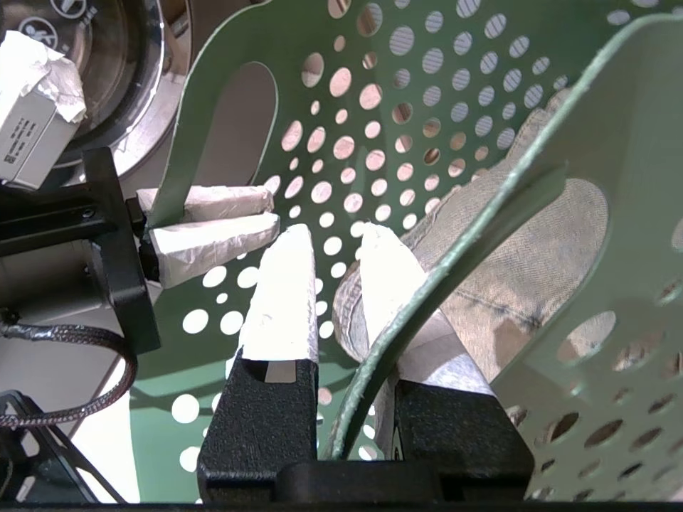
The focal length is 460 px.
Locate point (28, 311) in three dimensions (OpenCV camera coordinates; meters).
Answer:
(-0.149, 0.027, 0.203)

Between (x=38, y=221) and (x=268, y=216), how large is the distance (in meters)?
0.12

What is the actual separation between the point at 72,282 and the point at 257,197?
106 millimetres

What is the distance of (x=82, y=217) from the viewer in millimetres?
202

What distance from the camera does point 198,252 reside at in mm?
226

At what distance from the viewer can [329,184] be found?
273 millimetres

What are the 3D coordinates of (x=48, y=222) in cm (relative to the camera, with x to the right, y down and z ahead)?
(-13.5, -1.6, 19.8)

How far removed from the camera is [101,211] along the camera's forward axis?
20.5 centimetres

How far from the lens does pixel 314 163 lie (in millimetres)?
264

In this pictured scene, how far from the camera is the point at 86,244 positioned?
0.680 feet

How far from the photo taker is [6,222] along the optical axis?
19.1 cm

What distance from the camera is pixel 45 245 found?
19.8cm

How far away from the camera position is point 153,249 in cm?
21.5

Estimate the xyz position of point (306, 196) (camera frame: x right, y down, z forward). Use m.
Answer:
(-0.021, -0.035, 0.269)
